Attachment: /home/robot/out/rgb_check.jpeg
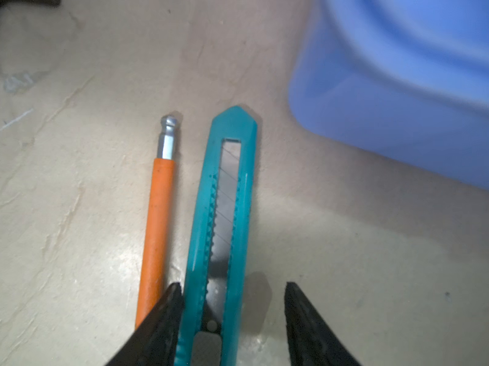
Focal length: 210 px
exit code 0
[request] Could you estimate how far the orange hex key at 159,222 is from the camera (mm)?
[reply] around 100 mm
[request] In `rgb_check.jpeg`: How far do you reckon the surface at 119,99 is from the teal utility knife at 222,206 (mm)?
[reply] around 81 mm
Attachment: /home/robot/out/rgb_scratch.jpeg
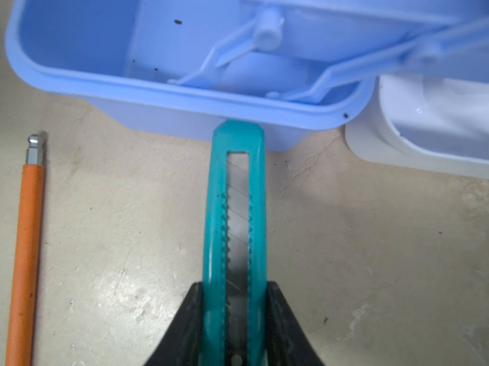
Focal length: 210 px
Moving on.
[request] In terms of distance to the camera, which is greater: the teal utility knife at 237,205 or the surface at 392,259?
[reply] the surface at 392,259
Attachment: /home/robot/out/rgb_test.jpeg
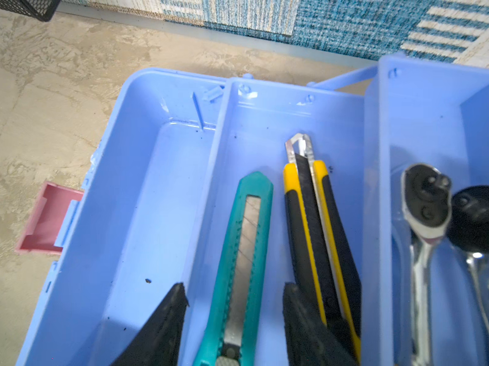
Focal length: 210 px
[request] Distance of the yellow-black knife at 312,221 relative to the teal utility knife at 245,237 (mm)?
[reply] around 43 mm
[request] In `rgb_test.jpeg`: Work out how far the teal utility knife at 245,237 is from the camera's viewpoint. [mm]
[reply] around 131 mm
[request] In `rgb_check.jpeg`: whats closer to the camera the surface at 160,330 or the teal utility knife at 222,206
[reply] the surface at 160,330
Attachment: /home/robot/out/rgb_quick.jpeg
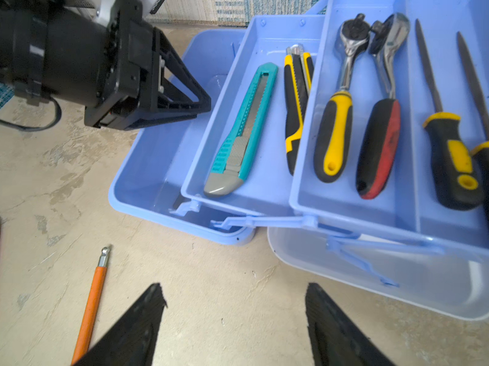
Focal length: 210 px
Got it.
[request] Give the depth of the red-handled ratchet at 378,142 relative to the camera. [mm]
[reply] around 129 mm
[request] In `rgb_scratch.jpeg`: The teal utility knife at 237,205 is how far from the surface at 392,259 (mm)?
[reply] around 125 mm
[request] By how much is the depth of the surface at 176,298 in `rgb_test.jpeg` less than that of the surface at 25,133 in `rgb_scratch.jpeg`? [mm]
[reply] 68 mm
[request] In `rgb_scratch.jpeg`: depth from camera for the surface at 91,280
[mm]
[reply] around 138 mm
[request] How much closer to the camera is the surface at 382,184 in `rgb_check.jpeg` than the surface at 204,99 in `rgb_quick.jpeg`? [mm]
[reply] 101 mm
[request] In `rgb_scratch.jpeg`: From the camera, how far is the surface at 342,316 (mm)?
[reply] around 141 mm
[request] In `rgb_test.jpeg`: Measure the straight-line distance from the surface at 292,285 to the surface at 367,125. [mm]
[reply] around 88 mm
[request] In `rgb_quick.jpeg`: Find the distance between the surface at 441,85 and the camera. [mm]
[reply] around 160 mm
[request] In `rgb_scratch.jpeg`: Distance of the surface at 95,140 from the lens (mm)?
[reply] around 150 mm
